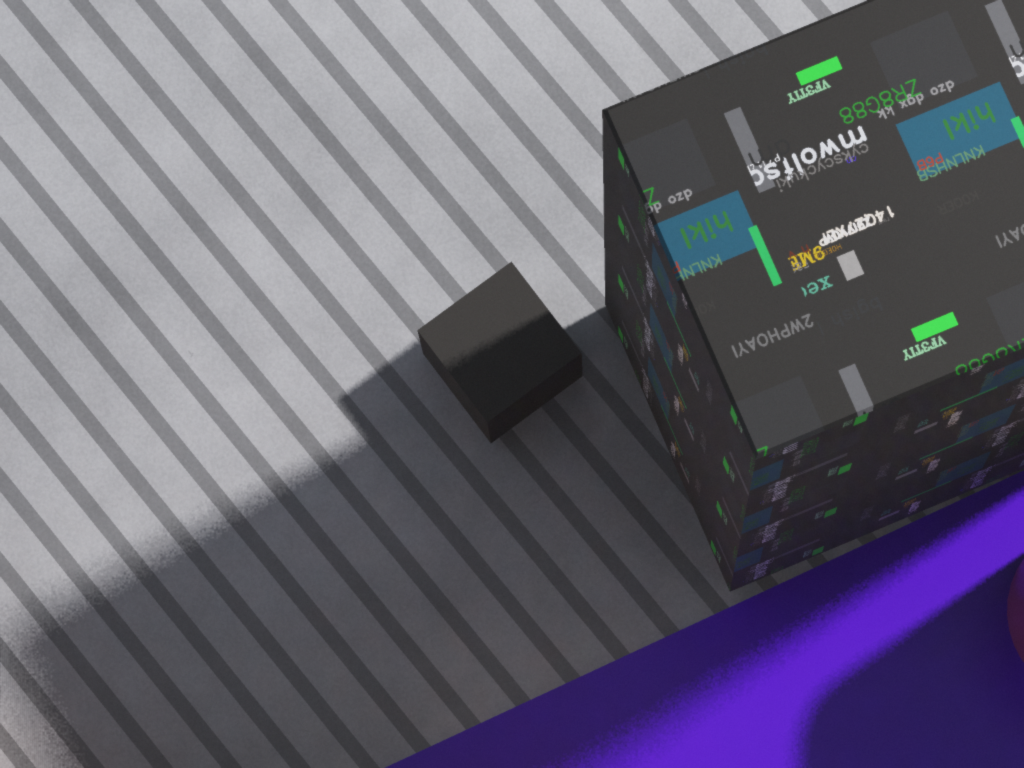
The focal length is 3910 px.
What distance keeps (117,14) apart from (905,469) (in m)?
0.229

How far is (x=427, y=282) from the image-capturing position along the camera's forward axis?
903 millimetres

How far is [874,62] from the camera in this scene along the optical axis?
2.402 feet

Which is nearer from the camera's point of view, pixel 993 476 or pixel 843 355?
pixel 843 355

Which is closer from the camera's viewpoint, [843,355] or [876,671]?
[843,355]

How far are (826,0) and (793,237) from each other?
0.199 meters

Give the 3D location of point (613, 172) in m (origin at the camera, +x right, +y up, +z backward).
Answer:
(0.020, 0.041, -0.759)

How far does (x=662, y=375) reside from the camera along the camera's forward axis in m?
0.832

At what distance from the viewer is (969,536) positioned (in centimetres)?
88.8

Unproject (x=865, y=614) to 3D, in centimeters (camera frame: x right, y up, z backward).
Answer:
(8.0, -5.2, -88.5)

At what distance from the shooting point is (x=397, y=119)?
35.86 inches

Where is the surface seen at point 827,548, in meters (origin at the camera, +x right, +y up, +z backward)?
(0.071, -0.037, -0.883)

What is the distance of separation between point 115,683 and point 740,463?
20.0cm

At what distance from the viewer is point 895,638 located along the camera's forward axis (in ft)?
2.899

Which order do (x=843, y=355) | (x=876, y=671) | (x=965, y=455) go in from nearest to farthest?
(x=843, y=355) < (x=965, y=455) < (x=876, y=671)

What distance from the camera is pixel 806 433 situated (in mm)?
719

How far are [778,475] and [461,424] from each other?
6.33 inches

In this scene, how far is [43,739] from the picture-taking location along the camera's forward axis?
88.5 centimetres

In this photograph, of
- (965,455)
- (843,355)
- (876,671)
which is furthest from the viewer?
(876,671)

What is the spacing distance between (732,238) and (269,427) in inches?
7.87

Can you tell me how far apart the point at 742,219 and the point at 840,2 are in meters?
0.198

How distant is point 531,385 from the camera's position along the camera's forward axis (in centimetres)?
87.1
